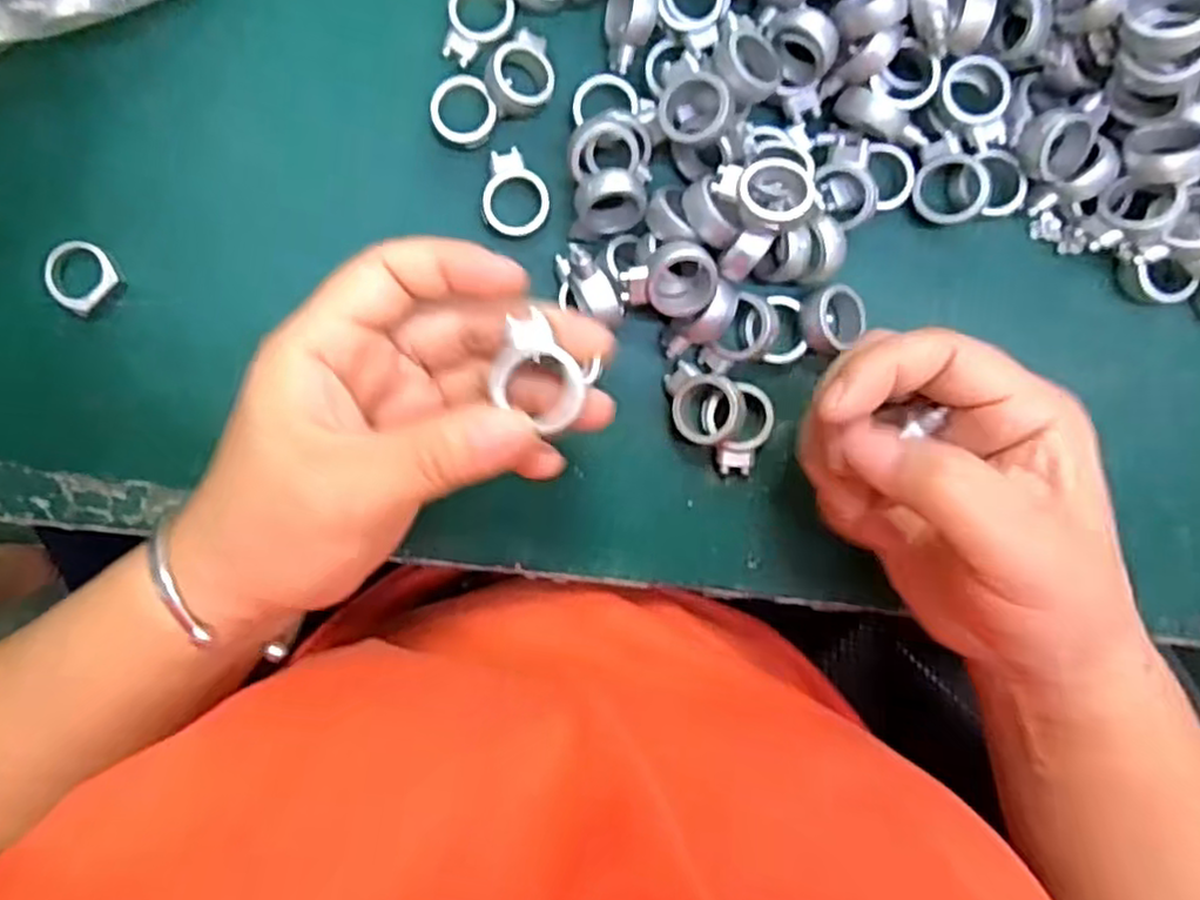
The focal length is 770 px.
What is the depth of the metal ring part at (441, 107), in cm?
30.1
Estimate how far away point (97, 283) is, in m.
0.298
